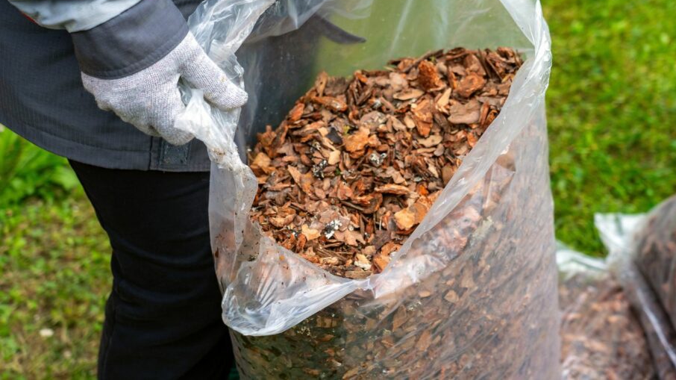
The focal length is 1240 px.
Depth reading at the white knitted glove at (x=163, y=90)? Tell me briefly.
The camera is 119.1cm from the white knitted glove at (x=163, y=90).
